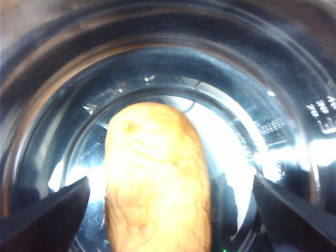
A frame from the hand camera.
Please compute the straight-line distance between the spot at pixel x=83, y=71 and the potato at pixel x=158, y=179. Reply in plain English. The distance from the spot at pixel x=83, y=71 to the potato at pixel x=158, y=179 is 81mm.
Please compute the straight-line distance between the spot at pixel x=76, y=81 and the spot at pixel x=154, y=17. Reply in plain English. The distance from the spot at pixel x=76, y=81 to the spot at pixel x=154, y=17 is 58mm.
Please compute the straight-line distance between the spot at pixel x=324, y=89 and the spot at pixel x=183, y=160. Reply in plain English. The distance from the spot at pixel x=324, y=89 to the spot at pixel x=183, y=160 is 72mm.
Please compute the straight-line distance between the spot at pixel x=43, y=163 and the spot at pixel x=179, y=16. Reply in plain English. The distance from the spot at pixel x=43, y=163 to the spot at pixel x=179, y=16 is 112mm.
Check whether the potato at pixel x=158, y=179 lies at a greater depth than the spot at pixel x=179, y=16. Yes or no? No.
